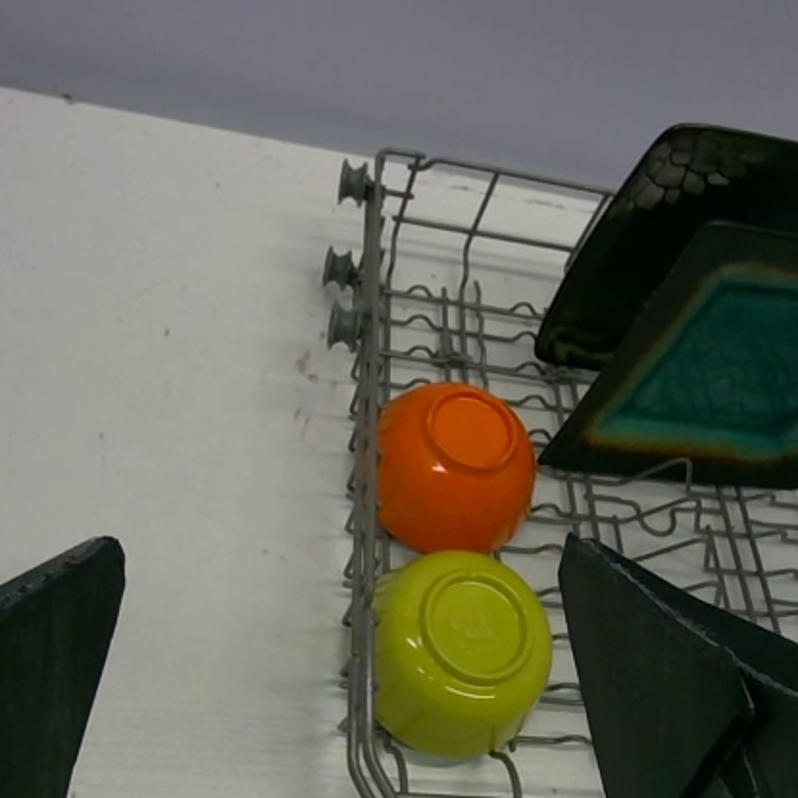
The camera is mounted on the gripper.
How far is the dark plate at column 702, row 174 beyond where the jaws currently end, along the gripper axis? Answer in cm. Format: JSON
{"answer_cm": 32.0}
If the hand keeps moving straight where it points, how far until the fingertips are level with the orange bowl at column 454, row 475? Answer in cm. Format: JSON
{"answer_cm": 20.0}
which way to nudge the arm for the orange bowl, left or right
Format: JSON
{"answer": "right"}
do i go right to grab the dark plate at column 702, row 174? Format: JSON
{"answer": true}
